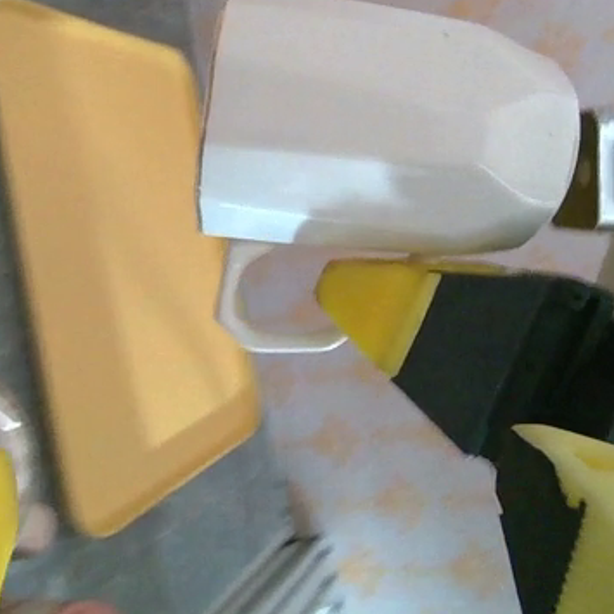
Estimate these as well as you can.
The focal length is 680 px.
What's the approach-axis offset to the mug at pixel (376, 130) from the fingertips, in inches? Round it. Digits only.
5

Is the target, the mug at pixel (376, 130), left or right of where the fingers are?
right

